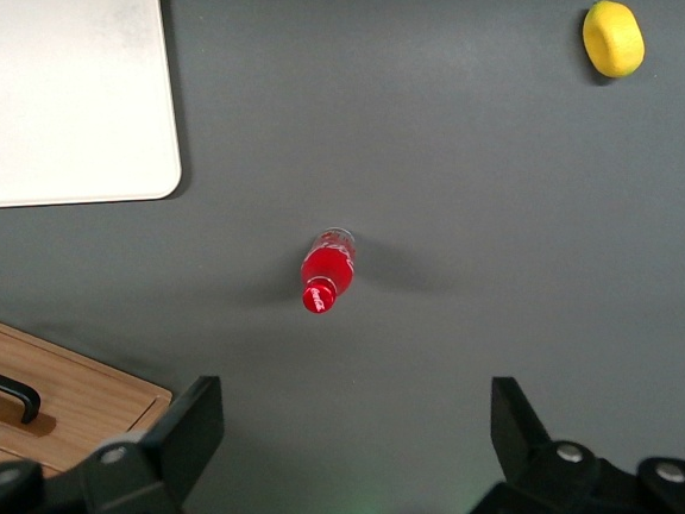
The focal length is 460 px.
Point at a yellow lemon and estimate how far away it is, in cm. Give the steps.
Pixel: (613, 39)
Edge pixels: (599, 0), (624, 76)
Size in pixels = √((624 - 599)² + (76 - 0)²) = 80 px
Real size ≈ 8.7 cm
Distance = focal length × real size / size in pixels = 460 × 8.7 / 80 = 50.0 cm
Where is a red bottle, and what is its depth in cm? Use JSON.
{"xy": [325, 270], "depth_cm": 41.9}
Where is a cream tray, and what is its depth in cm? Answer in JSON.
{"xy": [77, 79], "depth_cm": 53.1}
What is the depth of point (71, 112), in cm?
53.8
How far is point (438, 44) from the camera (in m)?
0.531
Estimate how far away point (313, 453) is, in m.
0.626
